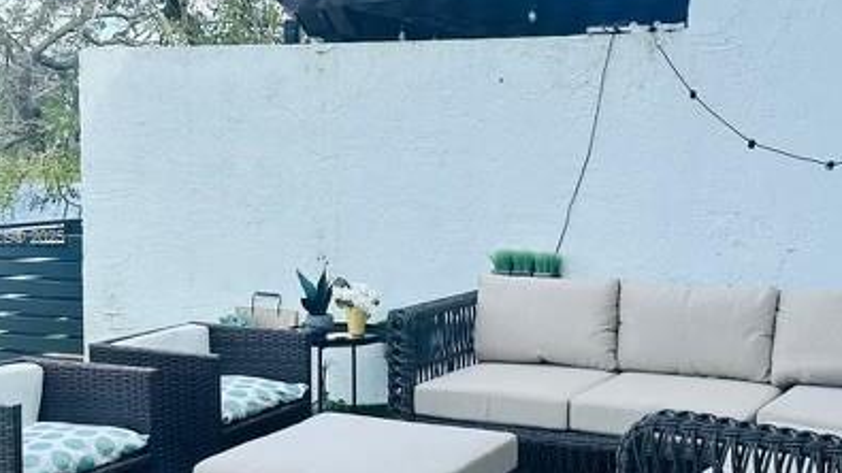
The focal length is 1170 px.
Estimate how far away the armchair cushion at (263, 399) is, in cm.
514.5
